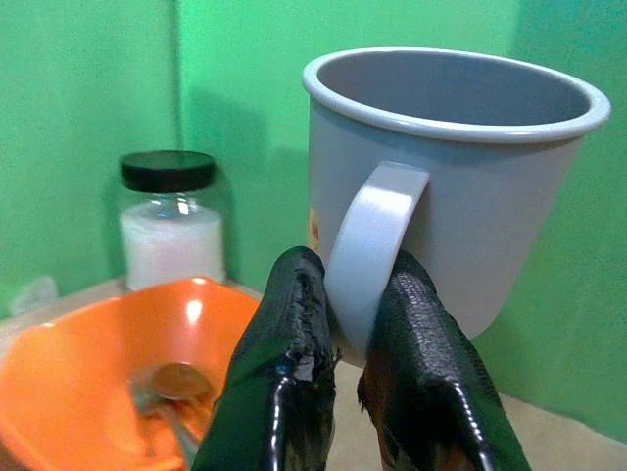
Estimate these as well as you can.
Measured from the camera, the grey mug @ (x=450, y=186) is 85 mm away.
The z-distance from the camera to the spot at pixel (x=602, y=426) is 310 mm.
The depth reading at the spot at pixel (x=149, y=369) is 320 mm.
